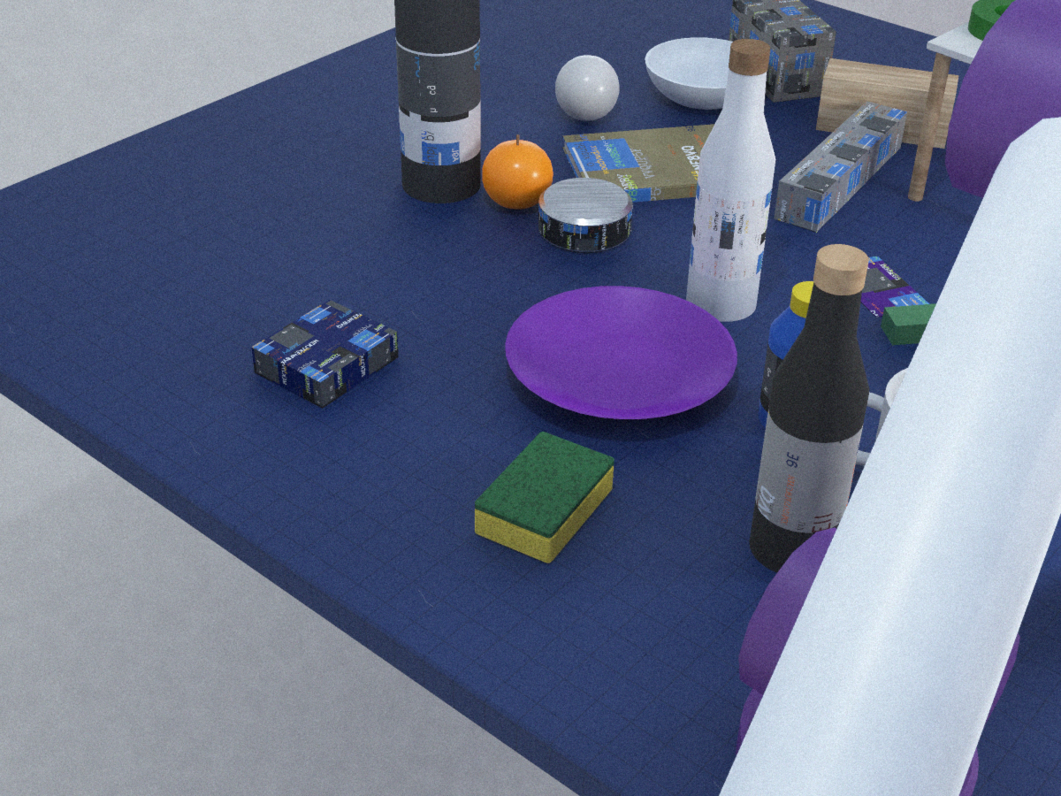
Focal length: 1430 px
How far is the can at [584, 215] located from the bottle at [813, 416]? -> 44.7 cm
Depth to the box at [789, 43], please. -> 150.2 cm
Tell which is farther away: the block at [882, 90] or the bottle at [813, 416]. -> the block
